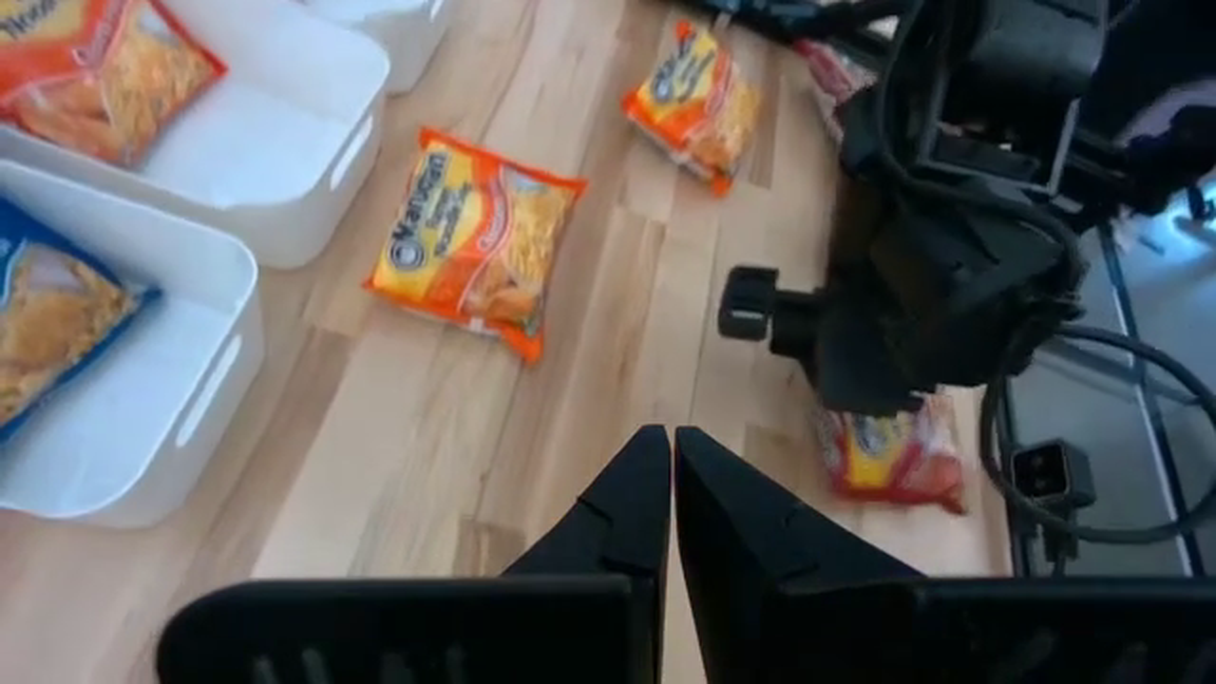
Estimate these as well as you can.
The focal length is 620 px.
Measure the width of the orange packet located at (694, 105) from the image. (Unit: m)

0.100 m

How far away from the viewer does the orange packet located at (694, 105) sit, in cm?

51.6 cm

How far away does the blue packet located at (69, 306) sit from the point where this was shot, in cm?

29.7 cm

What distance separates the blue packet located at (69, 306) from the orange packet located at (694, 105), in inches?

17.3 in

